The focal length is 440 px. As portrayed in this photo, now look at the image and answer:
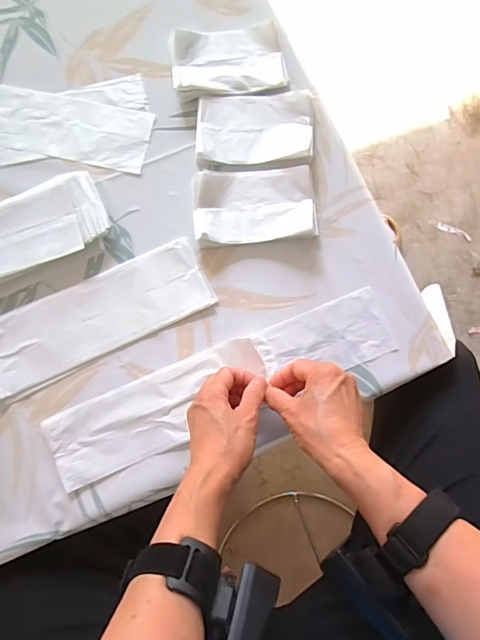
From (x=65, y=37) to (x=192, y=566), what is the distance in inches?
22.36

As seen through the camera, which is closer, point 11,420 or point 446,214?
point 11,420

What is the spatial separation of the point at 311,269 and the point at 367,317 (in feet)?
0.261

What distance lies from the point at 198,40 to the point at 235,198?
0.629ft

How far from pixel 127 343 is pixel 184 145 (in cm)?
23.3

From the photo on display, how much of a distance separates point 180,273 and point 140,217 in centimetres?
7.8

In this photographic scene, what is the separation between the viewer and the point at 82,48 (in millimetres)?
514

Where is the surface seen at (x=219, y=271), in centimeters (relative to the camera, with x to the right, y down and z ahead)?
(-2.2, -5.3, 47.9)

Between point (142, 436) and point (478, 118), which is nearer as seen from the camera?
point (142, 436)

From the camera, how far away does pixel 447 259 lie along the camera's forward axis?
92.3cm

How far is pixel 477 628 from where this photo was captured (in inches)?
10.53

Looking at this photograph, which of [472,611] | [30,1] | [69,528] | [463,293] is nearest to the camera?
[472,611]

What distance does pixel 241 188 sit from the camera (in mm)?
486

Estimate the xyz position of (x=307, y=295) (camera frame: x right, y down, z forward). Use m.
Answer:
(0.073, -0.027, 0.476)

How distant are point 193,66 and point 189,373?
0.345m

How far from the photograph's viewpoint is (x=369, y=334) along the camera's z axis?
46.7cm

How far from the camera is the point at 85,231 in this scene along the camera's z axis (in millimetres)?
468

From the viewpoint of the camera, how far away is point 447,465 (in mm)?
455

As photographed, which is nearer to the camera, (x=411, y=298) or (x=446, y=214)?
(x=411, y=298)

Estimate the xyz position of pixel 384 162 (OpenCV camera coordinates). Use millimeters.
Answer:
(312, -338, 948)

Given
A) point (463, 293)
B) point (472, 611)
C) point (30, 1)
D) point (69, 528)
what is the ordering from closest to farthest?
point (472, 611) < point (69, 528) < point (30, 1) < point (463, 293)

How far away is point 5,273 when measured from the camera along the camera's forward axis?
46.0 cm

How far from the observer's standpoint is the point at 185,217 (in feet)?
1.596
